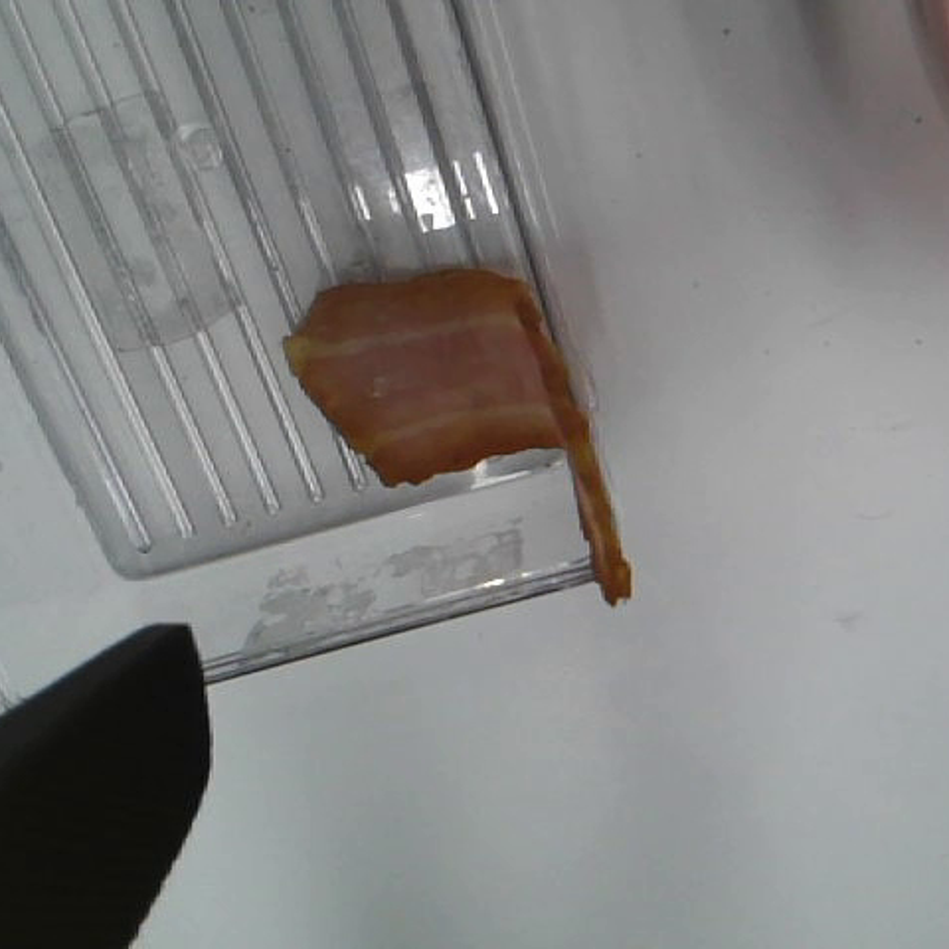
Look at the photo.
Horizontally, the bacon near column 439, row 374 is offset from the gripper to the left.
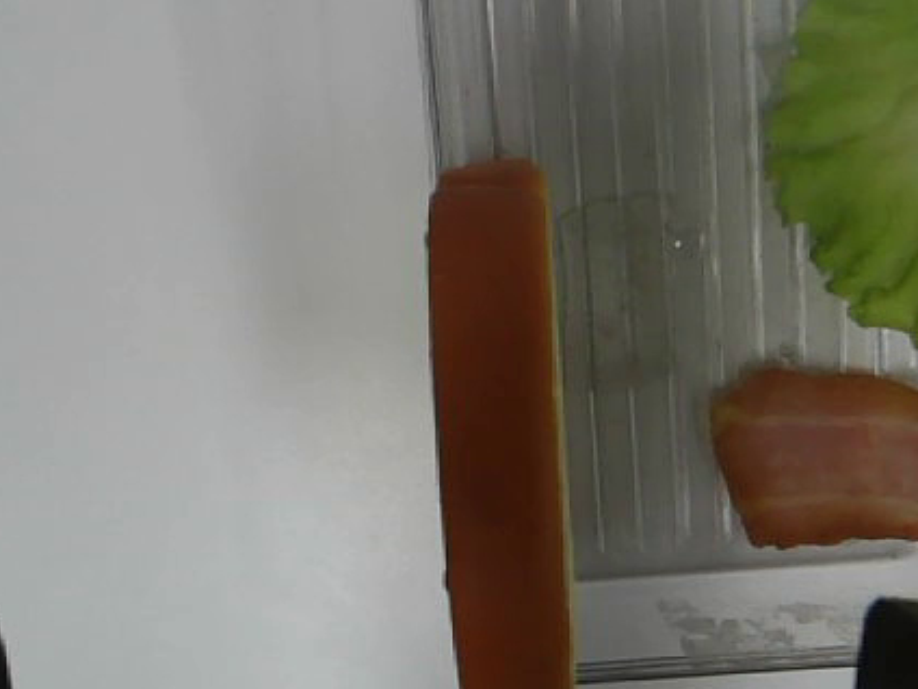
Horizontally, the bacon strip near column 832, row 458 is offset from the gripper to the right.
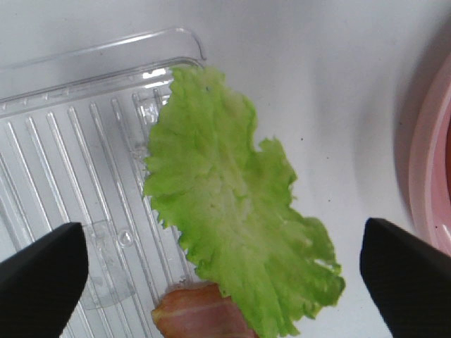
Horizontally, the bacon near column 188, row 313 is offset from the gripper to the left.
